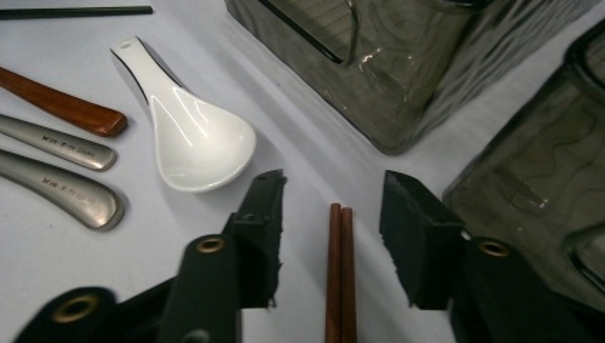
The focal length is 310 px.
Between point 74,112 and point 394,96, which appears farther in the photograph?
point 74,112

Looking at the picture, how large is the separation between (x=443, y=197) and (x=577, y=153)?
5.9 centimetres

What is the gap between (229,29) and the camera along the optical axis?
0.631 ft

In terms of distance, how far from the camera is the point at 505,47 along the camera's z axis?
0.420ft

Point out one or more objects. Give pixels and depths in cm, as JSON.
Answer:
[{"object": "white spoon", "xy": [193, 135], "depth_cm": 14.0}]

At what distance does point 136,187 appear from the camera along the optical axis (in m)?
0.142

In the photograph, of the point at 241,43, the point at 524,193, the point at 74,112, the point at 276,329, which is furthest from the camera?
the point at 241,43

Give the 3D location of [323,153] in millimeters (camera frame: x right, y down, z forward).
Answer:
(10, -8, 148)

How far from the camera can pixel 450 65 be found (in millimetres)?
100

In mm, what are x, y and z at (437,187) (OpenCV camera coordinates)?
(60, 7, 138)

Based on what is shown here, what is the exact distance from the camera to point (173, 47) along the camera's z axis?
0.186 m

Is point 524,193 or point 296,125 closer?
point 524,193

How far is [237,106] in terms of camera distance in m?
0.163

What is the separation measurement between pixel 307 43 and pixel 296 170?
0.059 metres

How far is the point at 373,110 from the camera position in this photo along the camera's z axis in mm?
134

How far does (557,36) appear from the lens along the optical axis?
0.180m

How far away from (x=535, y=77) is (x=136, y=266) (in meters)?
0.216
